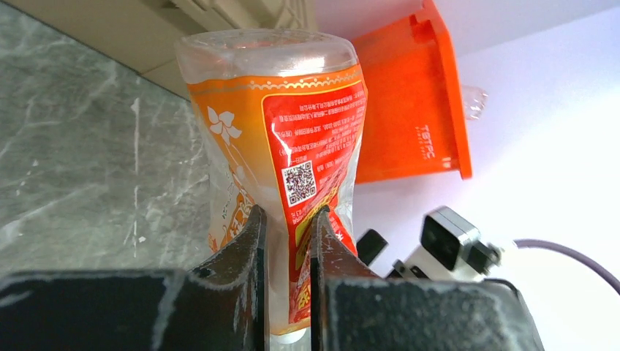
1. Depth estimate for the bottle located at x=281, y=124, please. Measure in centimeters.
11.7
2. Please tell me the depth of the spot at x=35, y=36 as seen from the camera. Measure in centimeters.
30.1
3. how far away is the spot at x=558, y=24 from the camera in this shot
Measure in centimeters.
76.9
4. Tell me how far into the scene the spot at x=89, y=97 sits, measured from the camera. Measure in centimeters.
33.7
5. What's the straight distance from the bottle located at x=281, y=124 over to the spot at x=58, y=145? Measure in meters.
0.296
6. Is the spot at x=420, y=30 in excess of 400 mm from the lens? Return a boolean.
True
